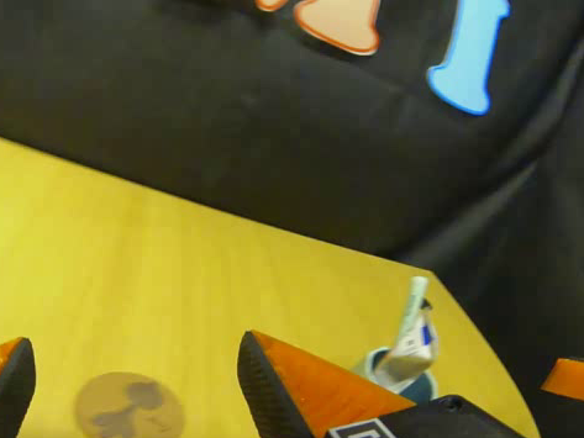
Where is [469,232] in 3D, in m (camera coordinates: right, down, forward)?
(0.396, 0.042, 0.804)

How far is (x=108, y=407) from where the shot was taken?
234 millimetres

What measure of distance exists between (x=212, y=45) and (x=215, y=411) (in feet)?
1.589

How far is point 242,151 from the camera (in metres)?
0.584

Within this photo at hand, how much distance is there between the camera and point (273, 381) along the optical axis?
0.381 feet

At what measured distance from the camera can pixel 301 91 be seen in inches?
21.65

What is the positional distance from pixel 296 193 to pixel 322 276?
0.161 m

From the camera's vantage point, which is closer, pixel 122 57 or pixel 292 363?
pixel 292 363

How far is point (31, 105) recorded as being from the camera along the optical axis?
0.455 metres

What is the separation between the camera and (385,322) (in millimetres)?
559

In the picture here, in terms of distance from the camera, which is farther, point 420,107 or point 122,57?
point 420,107

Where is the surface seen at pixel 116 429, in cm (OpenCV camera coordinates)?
(-10.3, 17.3, 22.2)

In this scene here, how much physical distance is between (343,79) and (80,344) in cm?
51.3

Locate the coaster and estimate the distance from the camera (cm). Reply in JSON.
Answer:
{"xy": [129, 412], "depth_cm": 24.1}

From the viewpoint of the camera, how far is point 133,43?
445mm

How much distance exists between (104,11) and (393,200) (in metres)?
0.590

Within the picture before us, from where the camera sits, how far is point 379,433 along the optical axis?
0.081m

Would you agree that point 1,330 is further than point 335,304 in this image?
No
